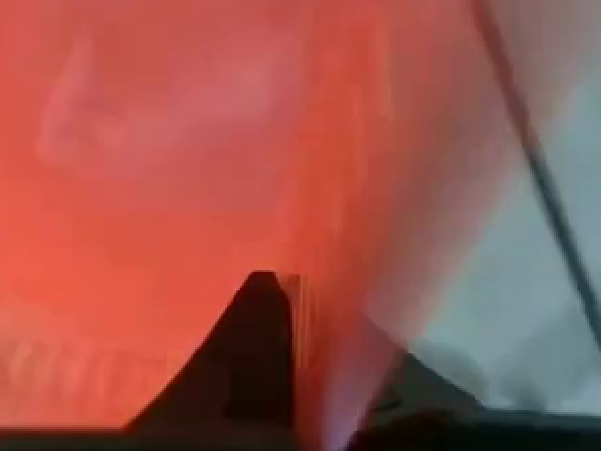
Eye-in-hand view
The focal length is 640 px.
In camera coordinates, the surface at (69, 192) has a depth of 0.237 m.
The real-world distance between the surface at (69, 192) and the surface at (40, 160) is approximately 0.017 m.
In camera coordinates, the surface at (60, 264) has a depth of 0.241 m.
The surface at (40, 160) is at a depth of 0.233 m.
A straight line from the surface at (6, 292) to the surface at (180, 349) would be 0.073 m long.
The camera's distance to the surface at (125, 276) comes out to 0.247 m.
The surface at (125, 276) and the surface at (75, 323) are 0.028 m apart.
